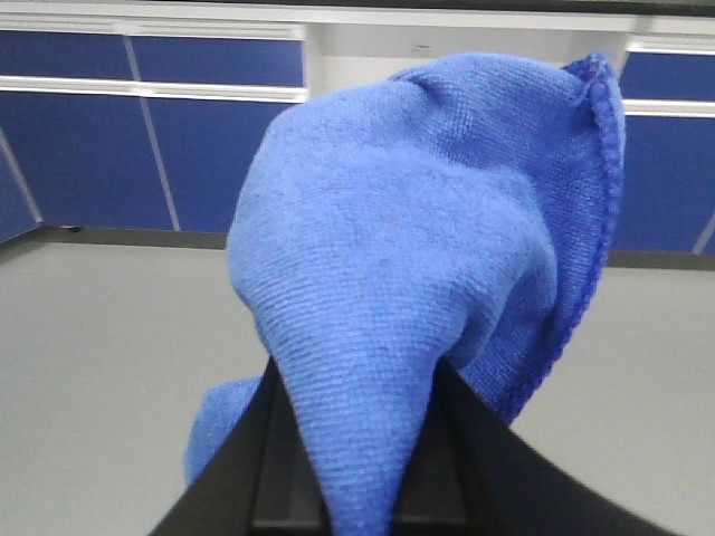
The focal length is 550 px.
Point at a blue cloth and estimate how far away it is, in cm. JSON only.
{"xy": [426, 214], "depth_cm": 11.2}
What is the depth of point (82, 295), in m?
1.51
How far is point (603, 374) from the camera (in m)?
1.33
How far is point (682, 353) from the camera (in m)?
1.39
